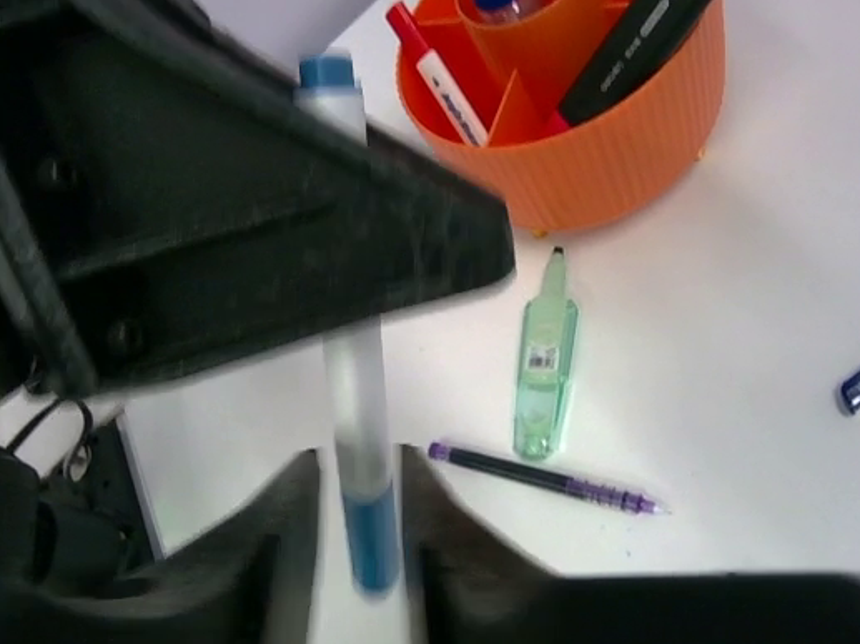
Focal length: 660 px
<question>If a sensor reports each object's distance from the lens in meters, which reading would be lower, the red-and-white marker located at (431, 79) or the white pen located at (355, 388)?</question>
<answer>The white pen</answer>
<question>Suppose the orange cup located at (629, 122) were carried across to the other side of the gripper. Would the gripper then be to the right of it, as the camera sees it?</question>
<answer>Yes</answer>
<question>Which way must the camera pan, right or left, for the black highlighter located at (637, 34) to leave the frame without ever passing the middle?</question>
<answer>Left</answer>
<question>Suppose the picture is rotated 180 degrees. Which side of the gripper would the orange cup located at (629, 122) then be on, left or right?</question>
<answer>Left</answer>
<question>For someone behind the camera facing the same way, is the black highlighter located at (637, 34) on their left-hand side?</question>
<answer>No</answer>
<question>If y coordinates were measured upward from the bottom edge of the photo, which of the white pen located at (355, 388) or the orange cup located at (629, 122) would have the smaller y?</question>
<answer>The white pen</answer>
